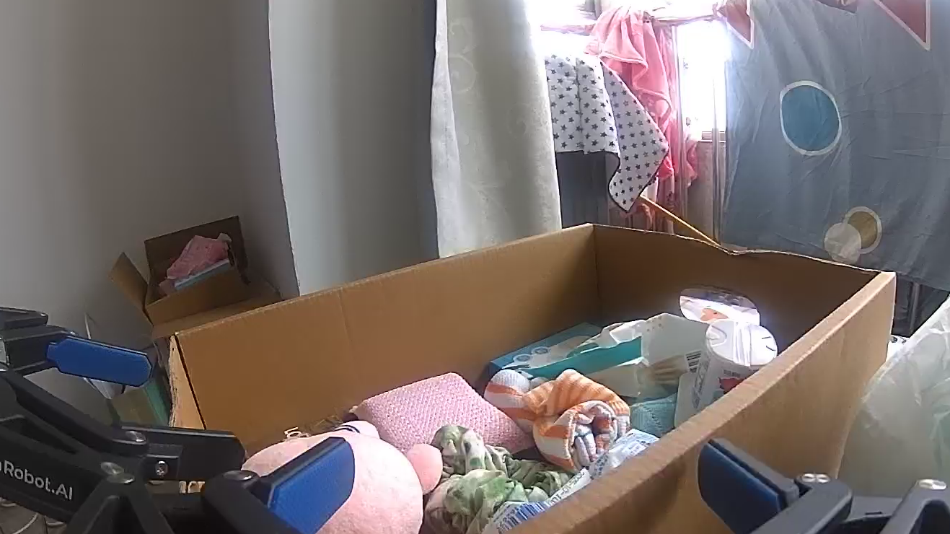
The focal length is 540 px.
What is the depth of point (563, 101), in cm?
107.7
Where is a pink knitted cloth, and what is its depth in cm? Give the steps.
Pixel: (410, 413)
Endpoints: (353, 411), (503, 412)
Span in pixels = √((503 − 353)² + (412 − 411)²) = 150 px
Physical span ≈ 9.8 cm
Depth = focal length × physical span ÷ span in pixels = 540 × 9.8 ÷ 150 = 35.3 cm
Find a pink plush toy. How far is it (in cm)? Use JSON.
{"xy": [374, 527], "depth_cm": 21.2}
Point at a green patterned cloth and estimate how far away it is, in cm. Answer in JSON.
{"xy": [482, 478], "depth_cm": 26.4}
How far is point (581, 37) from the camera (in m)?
2.025
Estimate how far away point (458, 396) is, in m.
0.347
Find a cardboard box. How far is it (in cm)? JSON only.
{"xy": [290, 364], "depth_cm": 37.8}
